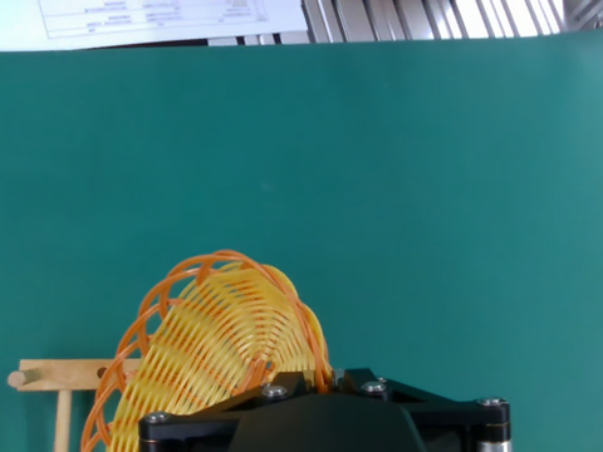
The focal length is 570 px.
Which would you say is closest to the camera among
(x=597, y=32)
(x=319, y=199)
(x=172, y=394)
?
(x=172, y=394)

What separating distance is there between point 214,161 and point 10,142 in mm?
170

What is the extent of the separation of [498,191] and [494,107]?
0.109 m

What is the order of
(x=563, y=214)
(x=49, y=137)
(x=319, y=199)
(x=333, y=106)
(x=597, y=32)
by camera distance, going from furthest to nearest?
(x=597, y=32) > (x=563, y=214) > (x=333, y=106) > (x=319, y=199) > (x=49, y=137)

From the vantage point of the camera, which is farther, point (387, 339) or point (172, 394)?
point (387, 339)

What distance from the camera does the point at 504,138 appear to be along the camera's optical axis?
65.9cm

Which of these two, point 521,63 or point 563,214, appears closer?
point 563,214

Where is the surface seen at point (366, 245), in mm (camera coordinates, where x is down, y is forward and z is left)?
(19, 563, -65)

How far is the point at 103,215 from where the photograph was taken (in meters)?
0.499

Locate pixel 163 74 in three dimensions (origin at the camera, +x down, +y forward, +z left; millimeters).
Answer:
(-145, 557, 132)

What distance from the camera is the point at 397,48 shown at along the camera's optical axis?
0.654 meters

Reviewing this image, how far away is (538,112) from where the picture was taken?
0.688 metres

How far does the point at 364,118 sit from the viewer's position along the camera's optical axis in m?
0.610

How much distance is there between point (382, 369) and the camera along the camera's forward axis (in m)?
0.527

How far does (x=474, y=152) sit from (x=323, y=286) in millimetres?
249

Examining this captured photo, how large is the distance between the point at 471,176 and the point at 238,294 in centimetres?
44.4

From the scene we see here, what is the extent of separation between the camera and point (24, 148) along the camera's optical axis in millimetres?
497

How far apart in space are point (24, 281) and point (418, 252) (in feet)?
1.179

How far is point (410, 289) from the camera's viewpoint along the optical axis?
0.562 metres

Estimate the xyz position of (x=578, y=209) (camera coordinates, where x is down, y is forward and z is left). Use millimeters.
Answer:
(-20, 659, -328)

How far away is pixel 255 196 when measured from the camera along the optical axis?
545mm

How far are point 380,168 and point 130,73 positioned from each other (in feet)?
0.861

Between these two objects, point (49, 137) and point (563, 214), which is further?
point (563, 214)
